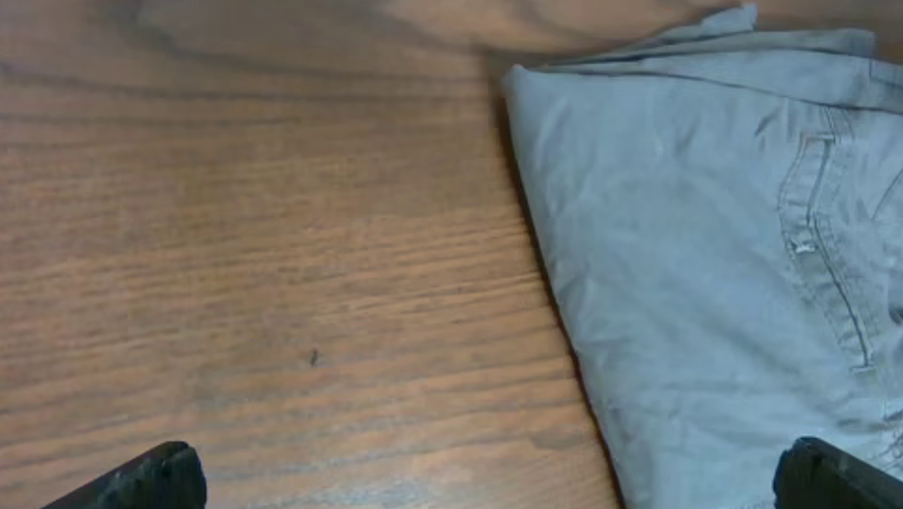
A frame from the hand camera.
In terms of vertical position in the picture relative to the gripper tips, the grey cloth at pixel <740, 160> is further up.
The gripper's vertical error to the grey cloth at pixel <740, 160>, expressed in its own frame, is 0.036 m down.
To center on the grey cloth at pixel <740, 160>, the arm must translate right.
